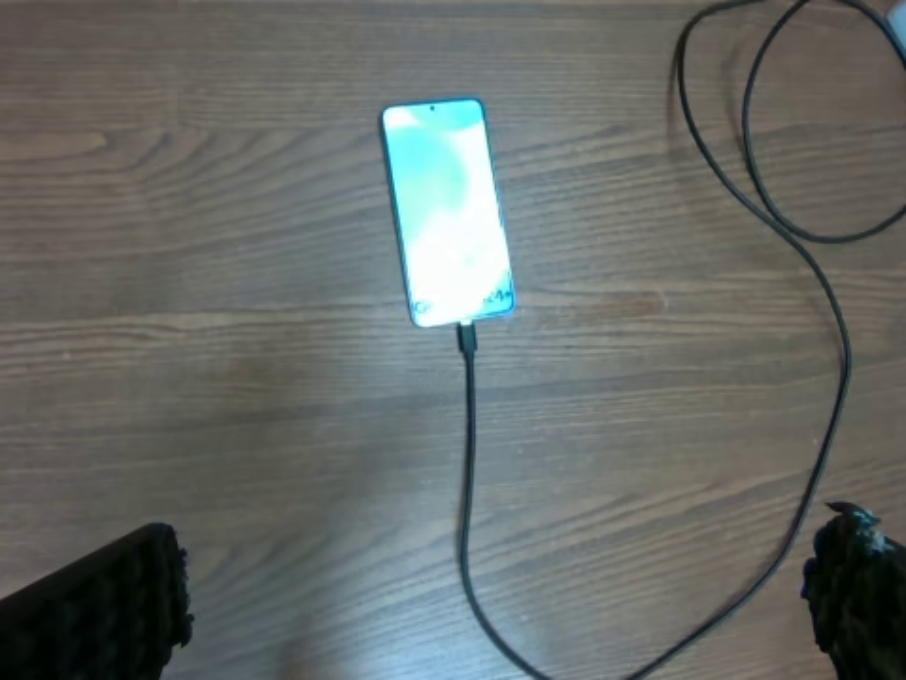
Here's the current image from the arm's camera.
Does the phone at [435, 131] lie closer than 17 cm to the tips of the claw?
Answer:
No.
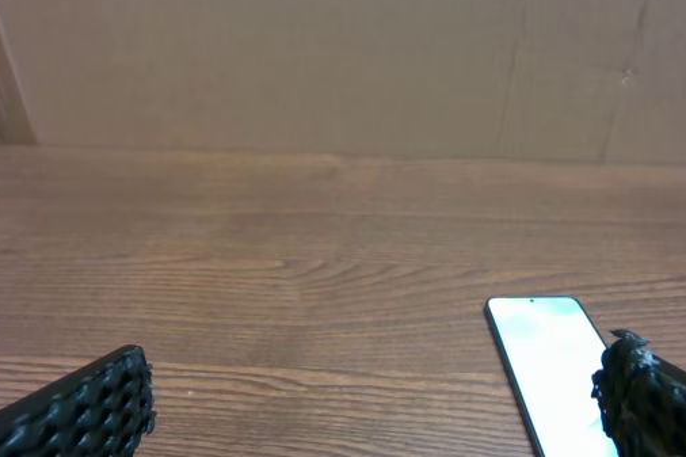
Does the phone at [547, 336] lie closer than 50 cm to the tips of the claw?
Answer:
Yes.
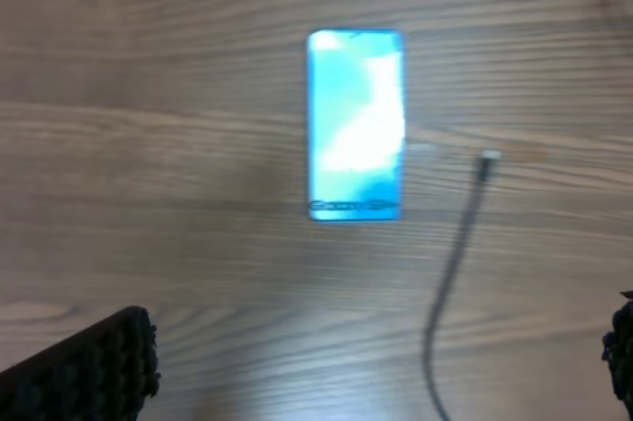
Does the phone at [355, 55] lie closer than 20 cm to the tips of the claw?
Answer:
No.
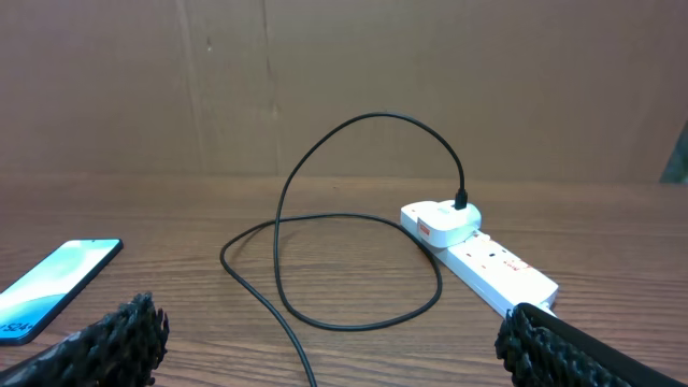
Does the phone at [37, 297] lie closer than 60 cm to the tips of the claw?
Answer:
Yes.
